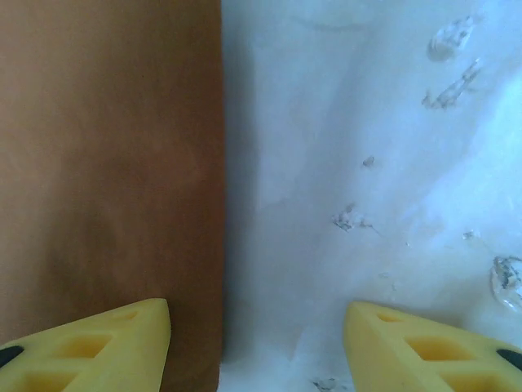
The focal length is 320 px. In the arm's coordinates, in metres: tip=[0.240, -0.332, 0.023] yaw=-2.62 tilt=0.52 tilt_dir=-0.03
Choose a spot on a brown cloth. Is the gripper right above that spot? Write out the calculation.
Brown cloth: at (106, 163)
Going straight down, the gripper lands at: (273, 299)
Offset right in the image ≈ -0.046 m
Offset up in the image ≈ 0.043 m
Image right, in the arm's axes = (cos(yaw), sin(yaw)) = (cos(-2.62), sin(-2.62)) = (-0.867, -0.498)
Image up, in the arm's axes = (-sin(yaw), cos(yaw)) = (0.498, -0.867)
Move = offset right × image right + offset up × image up = -0.046 × (-0.867, -0.498) + 0.043 × (0.498, -0.867) = (0.061, -0.014) m
New position = tip + move = (0.240, -0.332) + (0.061, -0.014) = (0.301, -0.346) m
Length of the move = √(0.061² + (-0.014)²) = 0.063 m
Lined up (within 0.02 m)? 0.063 ≥ 0.02, so no
